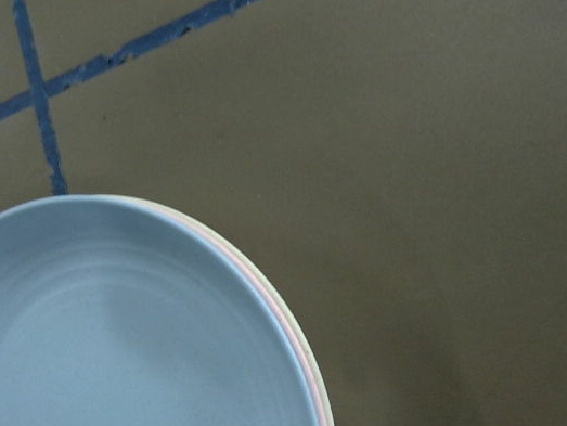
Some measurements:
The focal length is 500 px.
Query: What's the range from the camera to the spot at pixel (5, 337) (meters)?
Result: 0.258 m or so.
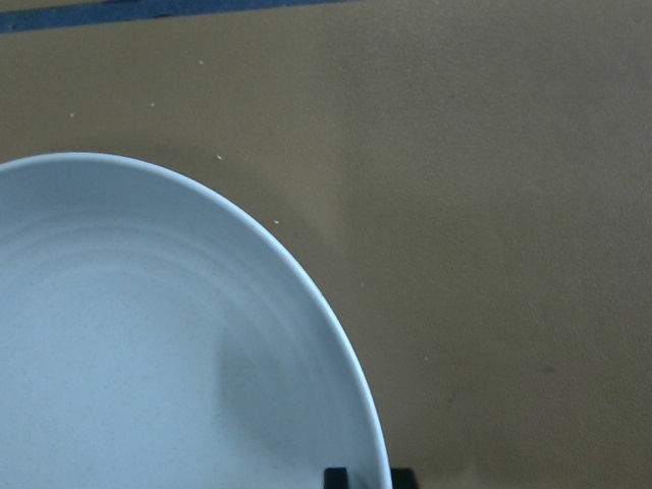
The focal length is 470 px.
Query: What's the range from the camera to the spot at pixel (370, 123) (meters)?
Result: 0.169 m or so.
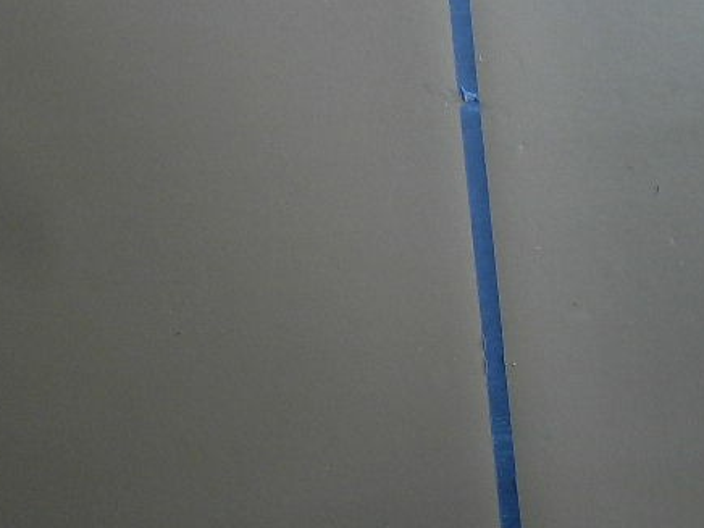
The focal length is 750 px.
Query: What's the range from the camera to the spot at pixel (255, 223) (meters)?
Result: 0.361 m or so.
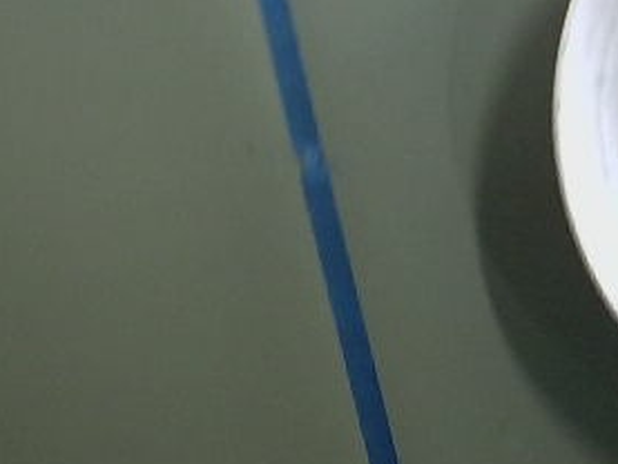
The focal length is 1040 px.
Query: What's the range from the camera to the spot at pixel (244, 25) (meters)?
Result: 0.346 m or so.
